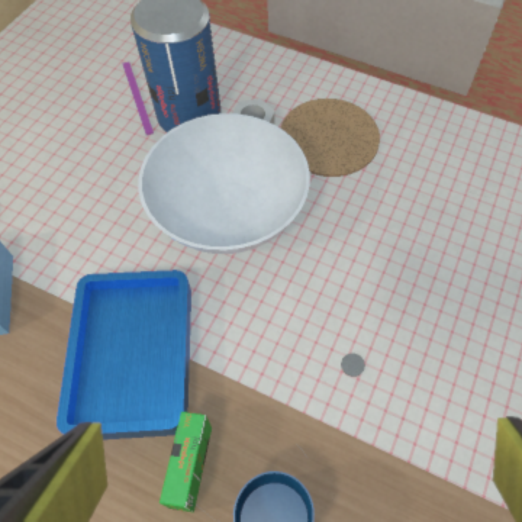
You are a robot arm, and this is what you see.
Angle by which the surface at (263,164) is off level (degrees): 47
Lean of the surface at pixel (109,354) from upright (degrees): 90
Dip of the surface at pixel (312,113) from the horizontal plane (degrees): 0
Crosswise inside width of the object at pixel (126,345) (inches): 3
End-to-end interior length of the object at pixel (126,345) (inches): 5
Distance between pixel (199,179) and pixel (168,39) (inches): 5
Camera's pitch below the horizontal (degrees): 61
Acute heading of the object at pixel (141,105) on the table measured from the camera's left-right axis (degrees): 71
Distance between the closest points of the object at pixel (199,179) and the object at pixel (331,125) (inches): 1
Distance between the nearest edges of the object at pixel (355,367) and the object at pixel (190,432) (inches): 4
